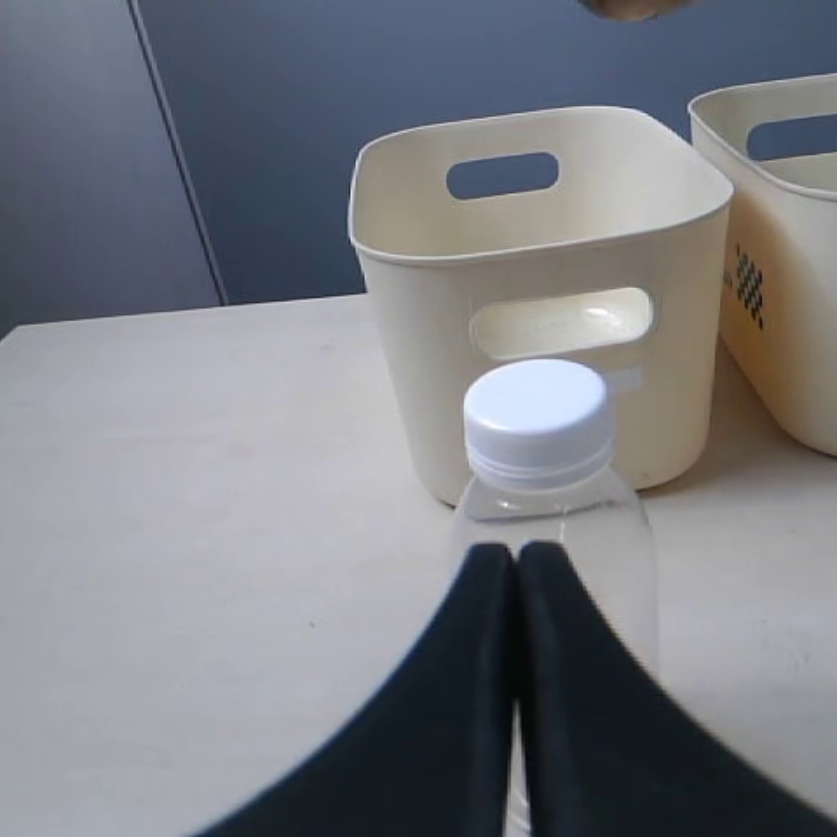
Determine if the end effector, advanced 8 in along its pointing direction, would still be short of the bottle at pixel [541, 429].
nope
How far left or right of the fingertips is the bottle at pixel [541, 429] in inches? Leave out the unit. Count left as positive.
-0.3
